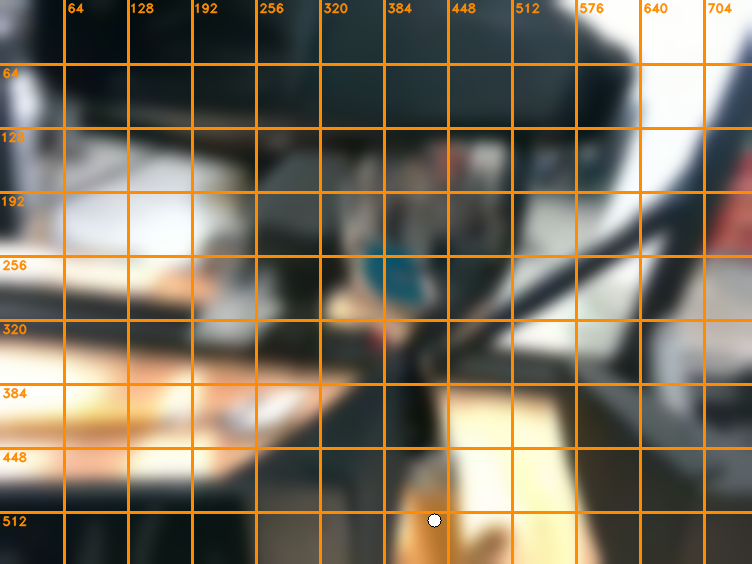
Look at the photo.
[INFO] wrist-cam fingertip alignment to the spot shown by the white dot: 1 centimeter to the left, 2 centimeters down
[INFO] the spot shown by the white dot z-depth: 10 centimeters
